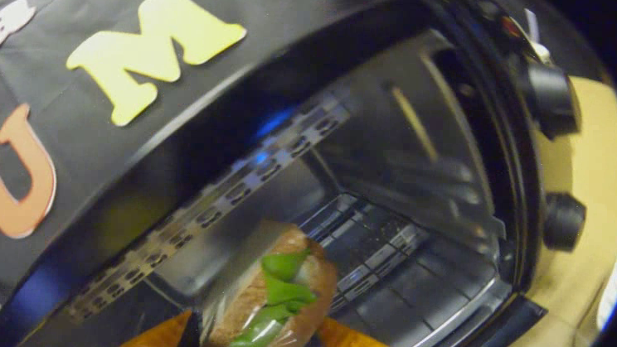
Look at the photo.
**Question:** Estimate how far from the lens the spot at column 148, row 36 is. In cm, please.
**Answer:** 42.6

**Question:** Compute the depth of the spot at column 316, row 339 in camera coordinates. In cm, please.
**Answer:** 10.1

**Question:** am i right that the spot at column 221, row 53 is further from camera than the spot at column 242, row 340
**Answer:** Yes.

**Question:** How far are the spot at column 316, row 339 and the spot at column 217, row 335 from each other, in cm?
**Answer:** 4.6

